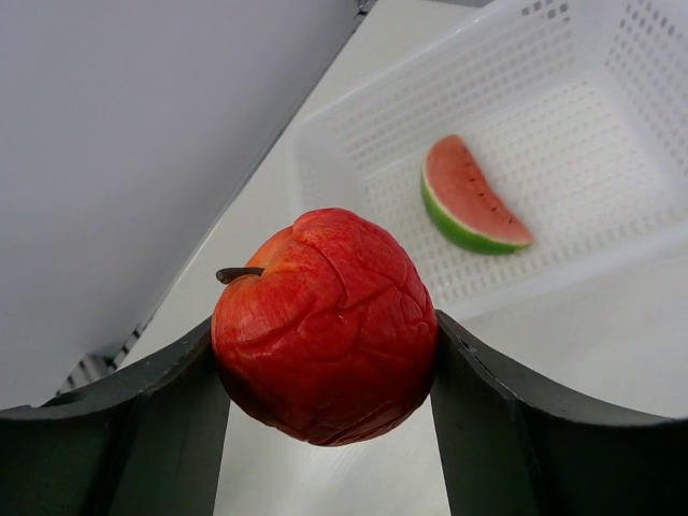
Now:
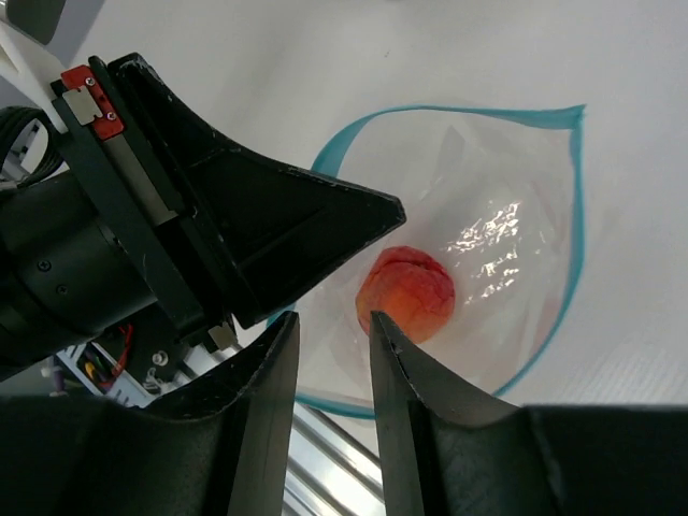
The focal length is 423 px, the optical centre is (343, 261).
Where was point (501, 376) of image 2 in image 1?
out of view
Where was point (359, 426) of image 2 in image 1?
out of view
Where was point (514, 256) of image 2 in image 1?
out of view
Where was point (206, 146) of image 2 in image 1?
moved
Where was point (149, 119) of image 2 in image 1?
moved
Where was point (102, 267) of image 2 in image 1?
out of view
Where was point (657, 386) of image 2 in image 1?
out of view
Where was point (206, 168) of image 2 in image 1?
moved
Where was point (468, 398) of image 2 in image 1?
on the gripper
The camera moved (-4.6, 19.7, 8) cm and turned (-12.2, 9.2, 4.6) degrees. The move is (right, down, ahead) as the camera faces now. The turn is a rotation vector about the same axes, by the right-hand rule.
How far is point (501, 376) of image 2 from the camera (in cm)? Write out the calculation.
In image 1: out of view, so can't triangulate
Depth ≈ 28.8 cm
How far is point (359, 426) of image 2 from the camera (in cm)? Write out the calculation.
In image 1: out of view, so can't triangulate
Depth ≈ 31.7 cm
